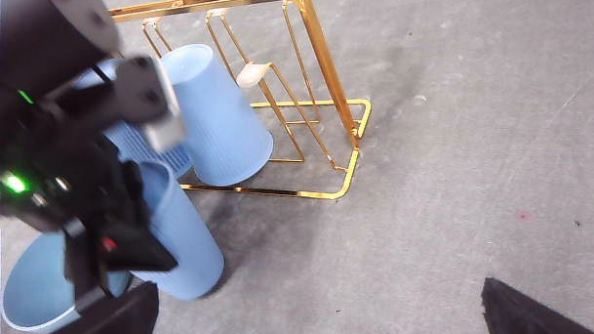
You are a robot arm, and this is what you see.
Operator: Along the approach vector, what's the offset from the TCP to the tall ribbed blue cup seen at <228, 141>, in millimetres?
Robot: 269
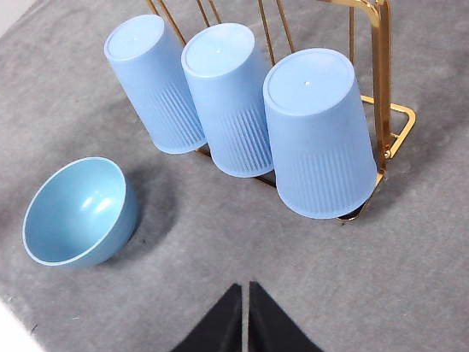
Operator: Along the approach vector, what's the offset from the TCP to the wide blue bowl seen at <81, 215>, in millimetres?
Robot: 295
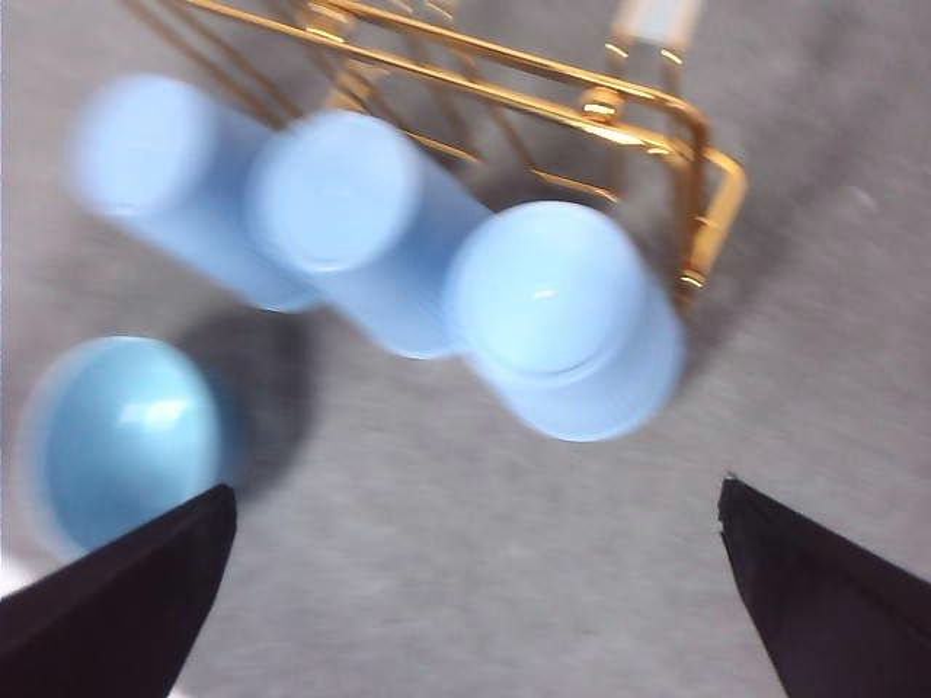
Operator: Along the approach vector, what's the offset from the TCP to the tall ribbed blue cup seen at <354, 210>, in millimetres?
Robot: 111
